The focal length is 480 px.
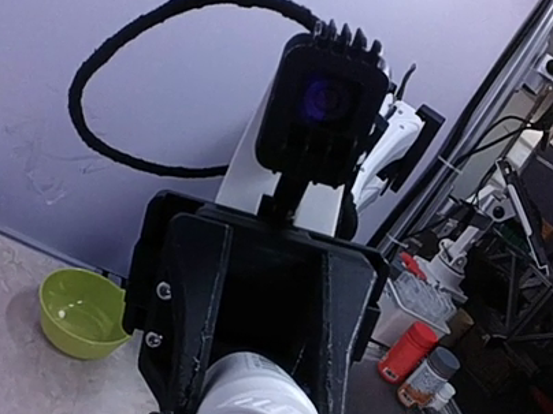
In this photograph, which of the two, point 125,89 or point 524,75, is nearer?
point 125,89

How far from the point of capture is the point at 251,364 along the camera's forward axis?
125 mm

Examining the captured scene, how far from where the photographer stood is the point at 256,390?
0.330 ft

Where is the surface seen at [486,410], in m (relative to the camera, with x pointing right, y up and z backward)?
(1.247, -1.228, -2.536)

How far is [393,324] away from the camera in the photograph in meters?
0.848

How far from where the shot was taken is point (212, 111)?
0.622 m

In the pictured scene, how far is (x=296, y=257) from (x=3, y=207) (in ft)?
1.980

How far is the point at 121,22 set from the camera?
54.6cm

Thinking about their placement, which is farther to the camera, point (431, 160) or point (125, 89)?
point (431, 160)

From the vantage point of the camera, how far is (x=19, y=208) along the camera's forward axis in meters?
0.631

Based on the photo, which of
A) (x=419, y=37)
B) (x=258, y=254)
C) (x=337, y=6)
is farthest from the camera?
(x=419, y=37)

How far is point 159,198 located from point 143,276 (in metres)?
0.032

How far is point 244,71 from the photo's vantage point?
1.984 ft

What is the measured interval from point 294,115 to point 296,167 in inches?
0.75

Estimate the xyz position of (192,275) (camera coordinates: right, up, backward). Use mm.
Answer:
(-25, -21, -144)

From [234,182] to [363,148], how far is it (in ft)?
0.187

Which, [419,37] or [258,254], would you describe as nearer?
[258,254]

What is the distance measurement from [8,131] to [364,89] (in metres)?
0.585

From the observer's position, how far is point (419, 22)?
612 millimetres

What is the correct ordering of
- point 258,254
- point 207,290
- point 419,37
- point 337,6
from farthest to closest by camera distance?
1. point 419,37
2. point 337,6
3. point 258,254
4. point 207,290

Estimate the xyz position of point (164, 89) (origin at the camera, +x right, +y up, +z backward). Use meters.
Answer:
(-0.143, 0.150, -0.596)

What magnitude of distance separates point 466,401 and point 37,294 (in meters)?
2.675

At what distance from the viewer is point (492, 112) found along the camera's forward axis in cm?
66.8
